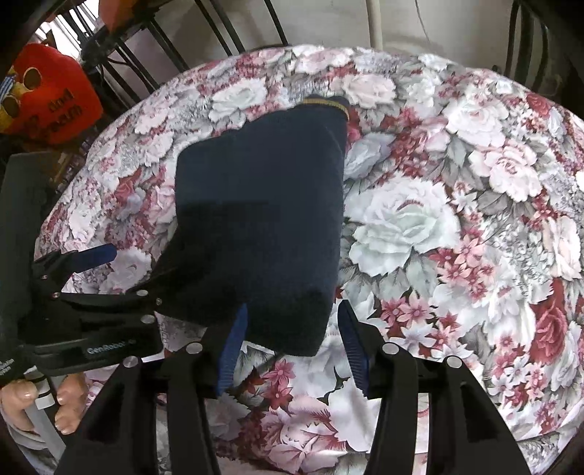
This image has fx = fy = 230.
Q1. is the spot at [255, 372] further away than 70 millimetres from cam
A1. Yes

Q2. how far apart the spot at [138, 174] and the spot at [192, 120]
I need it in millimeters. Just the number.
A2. 127

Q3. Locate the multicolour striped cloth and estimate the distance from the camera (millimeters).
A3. Not visible

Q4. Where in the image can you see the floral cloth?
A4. [456, 219]

